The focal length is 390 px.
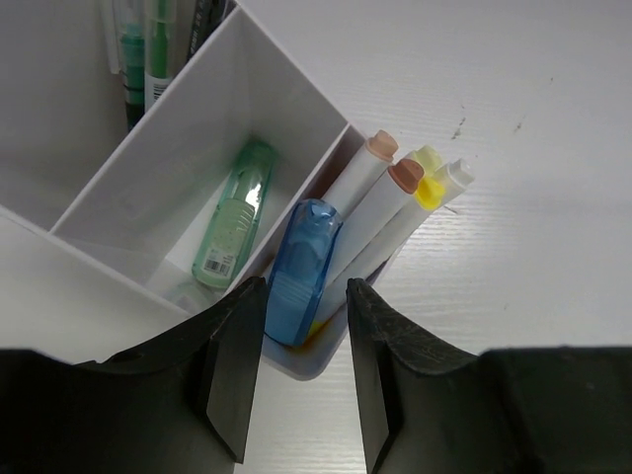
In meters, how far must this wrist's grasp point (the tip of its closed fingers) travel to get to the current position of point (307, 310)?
0.03

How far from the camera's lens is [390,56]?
9.98 inches

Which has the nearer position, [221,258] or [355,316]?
[355,316]

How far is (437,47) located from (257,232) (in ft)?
0.57

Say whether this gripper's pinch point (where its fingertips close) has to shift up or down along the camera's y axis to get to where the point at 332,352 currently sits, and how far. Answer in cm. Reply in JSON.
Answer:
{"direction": "down", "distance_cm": 2.8}

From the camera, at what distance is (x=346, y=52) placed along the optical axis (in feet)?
0.82

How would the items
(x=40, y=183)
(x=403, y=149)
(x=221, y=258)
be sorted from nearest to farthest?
(x=40, y=183) → (x=221, y=258) → (x=403, y=149)

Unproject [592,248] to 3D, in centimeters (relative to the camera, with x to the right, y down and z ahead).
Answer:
(18.2, 0.4, 25.3)

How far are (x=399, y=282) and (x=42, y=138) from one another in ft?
0.62

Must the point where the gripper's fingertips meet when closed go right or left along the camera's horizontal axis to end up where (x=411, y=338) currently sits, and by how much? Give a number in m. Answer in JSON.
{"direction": "right", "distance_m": 0.026}

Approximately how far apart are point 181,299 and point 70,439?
0.366 ft

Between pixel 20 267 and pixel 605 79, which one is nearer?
pixel 20 267

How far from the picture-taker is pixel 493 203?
0.25 metres

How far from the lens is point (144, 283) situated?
0.13m

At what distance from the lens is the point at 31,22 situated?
114 millimetres

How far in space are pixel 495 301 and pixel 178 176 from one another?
0.20m

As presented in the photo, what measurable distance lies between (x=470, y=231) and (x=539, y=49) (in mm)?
142

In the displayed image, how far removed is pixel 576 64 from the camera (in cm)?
26.9

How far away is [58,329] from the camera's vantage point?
210 mm

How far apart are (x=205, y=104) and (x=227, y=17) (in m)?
0.03

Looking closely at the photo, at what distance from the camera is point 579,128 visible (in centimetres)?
26.3

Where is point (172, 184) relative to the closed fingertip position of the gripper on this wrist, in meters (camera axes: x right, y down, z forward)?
(-0.057, -0.041, 0.015)

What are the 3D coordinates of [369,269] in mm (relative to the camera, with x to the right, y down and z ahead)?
(22, 11, 166)

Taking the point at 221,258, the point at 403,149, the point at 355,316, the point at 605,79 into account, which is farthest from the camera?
the point at 605,79

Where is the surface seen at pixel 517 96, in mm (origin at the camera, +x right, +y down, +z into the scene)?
(136, -100, 261)

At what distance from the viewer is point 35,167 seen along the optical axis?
0.462 ft
